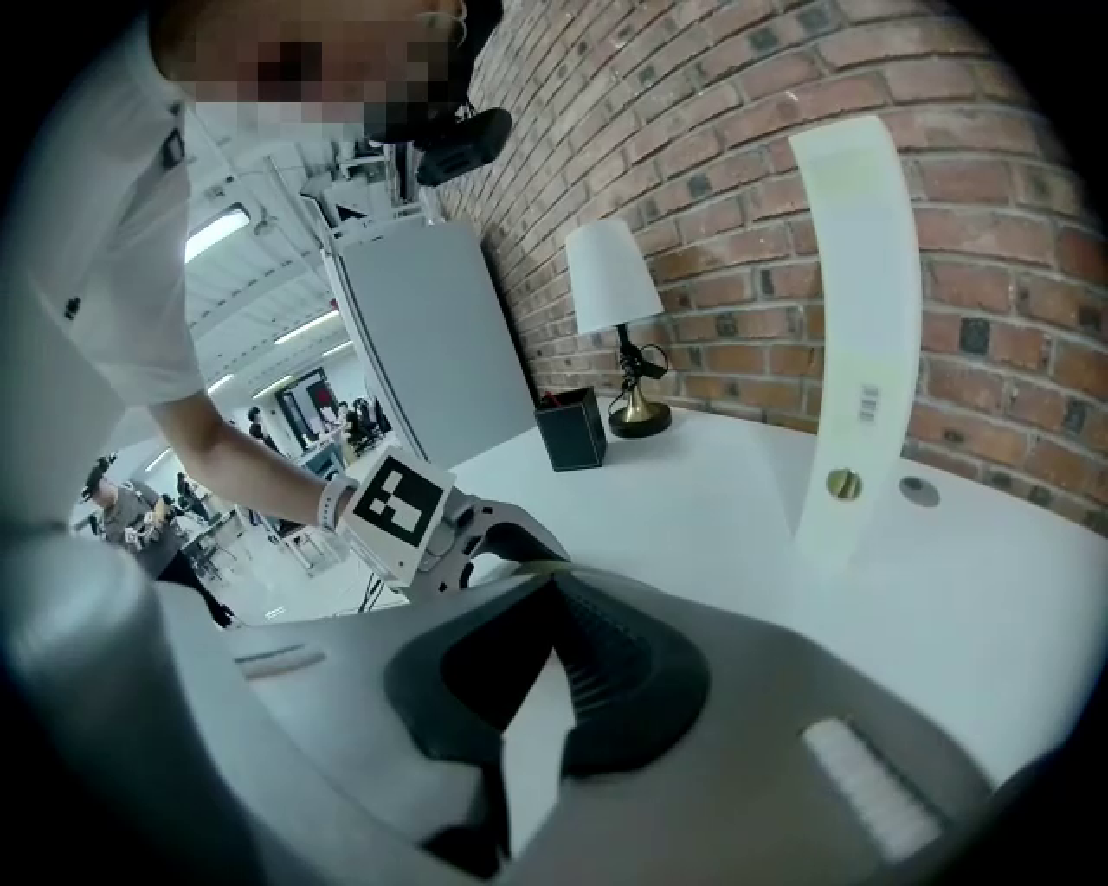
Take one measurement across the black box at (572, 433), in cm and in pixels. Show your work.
Physical size ≈ 14.0 cm
Endpoints: (564, 393), (579, 468)
Size in the image = sqrt((579 - 564)^2 + (468 - 393)^2) = 76 px
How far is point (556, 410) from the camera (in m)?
0.406
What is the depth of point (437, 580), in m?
0.183
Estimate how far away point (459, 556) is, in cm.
20.3
